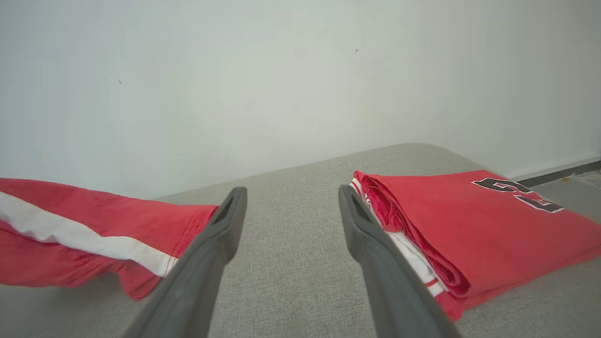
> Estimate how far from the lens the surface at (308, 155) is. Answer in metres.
The depth is 0.64 metres.
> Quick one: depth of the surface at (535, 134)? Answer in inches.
I'd say 26 inches.
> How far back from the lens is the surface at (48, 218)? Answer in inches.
It's about 9 inches away.
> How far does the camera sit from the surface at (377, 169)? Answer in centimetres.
Around 40 centimetres.
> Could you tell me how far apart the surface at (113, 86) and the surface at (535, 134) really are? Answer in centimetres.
It's about 118 centimetres.
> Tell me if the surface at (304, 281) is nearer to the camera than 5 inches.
nope
